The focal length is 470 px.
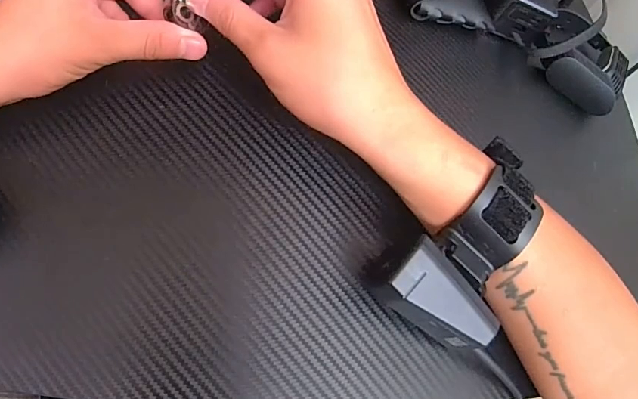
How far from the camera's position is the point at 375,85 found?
0.693 ft

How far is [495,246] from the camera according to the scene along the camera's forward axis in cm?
21.9

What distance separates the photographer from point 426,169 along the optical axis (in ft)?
0.72

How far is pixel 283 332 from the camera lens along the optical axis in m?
0.24

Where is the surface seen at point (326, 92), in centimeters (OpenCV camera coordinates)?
(0.5, -4.9, 21.2)

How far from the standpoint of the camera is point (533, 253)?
21.7 cm

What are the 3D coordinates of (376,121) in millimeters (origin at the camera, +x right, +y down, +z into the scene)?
(28, -36, 216)

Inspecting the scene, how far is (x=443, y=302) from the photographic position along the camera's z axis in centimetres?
21.6

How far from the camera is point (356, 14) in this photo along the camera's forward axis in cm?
20.6

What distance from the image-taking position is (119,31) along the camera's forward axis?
0.20m

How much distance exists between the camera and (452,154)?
0.714ft
